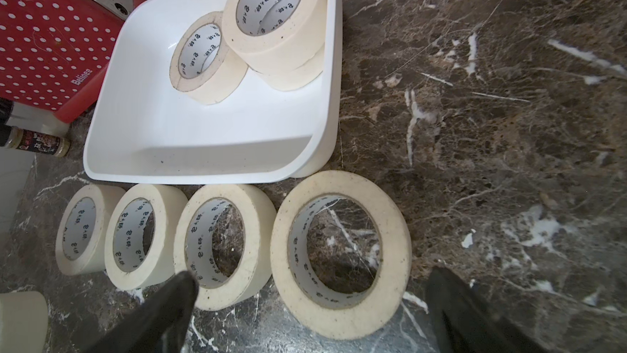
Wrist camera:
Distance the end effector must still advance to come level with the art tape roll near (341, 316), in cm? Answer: 4.3 cm
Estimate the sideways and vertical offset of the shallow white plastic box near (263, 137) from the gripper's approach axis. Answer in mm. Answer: 63 mm left, then 36 mm down
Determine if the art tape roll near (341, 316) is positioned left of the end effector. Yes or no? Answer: no
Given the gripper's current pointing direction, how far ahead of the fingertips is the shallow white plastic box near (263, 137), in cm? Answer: 20.1 cm
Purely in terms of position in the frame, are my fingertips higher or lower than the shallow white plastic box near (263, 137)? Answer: lower
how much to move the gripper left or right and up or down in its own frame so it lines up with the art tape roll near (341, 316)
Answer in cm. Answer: 2.0 cm right, then 9.7 cm down
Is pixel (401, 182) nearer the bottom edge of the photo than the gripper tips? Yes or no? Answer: no
